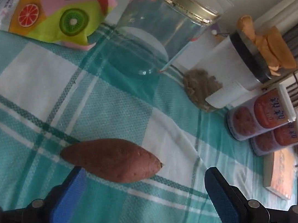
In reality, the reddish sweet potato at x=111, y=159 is 3.6 cm wide.
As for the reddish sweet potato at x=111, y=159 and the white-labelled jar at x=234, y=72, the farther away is the white-labelled jar.
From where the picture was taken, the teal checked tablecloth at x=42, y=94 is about 14.5 cm away.
